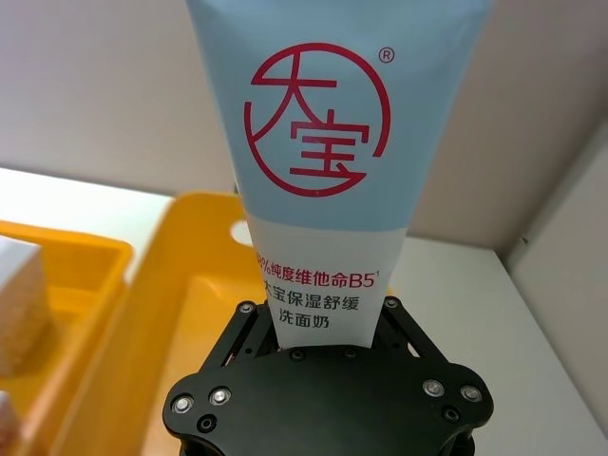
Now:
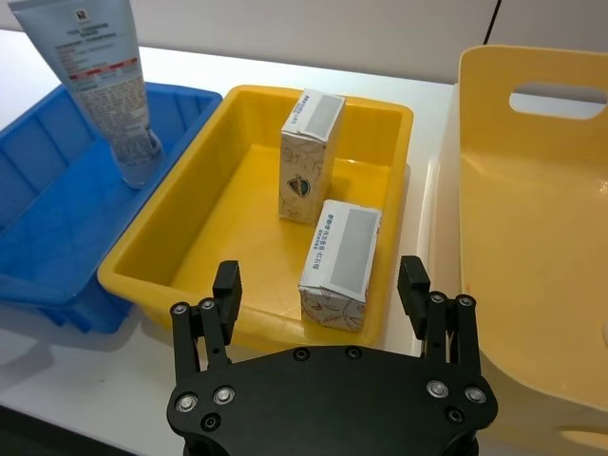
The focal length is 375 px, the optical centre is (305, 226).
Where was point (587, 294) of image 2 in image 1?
hidden
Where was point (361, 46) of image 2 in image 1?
[123, 162]
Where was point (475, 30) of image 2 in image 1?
[223, 161]
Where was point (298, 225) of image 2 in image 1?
out of view
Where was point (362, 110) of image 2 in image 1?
[76, 242]
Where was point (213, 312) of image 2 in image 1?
on the gripper
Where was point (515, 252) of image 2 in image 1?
hidden
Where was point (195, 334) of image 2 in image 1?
on the gripper
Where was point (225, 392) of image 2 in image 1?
on the gripper
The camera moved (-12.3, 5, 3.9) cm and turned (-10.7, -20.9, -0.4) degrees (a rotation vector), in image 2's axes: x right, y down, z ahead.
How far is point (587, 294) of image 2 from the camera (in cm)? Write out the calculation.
Same point in image 1: hidden, so can't triangulate
Depth by eye ≈ 28.8 cm
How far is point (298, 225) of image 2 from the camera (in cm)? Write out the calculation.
Same point in image 1: out of view, so can't triangulate
Depth by eye ≈ 32.7 cm
